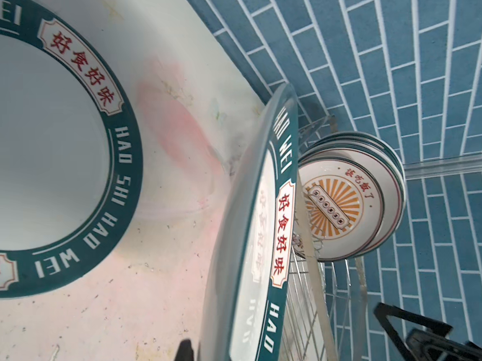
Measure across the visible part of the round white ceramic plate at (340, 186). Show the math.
Real size ≈ 16.2 cm
Edge pixels: (335, 157), (355, 253)
Size in pixels = √((355 − 335)² + (253 − 157)²) = 98 px
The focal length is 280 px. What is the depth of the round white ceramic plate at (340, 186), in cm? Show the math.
Depth = focal length × real size ÷ size in pixels = 280 × 16.2 ÷ 98 = 46.3 cm
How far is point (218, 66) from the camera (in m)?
0.442
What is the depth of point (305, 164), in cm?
46.7
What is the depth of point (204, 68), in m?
0.411
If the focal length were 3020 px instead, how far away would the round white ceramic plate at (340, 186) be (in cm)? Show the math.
Depth = focal length × real size ÷ size in pixels = 3020 × 16.2 ÷ 98 = 499.2 cm
